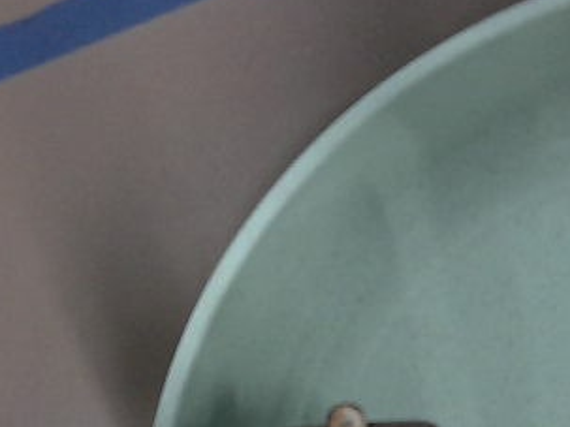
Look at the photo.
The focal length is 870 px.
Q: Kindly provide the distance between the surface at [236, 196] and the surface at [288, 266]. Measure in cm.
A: approximately 2.4 cm
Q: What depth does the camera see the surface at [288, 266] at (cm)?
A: approximately 14.8 cm
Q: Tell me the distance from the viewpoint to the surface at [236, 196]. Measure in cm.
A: approximately 16.6 cm
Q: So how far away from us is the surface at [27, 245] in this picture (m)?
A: approximately 0.173 m
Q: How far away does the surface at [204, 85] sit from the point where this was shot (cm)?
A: approximately 16.6 cm
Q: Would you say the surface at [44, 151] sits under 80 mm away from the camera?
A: nope
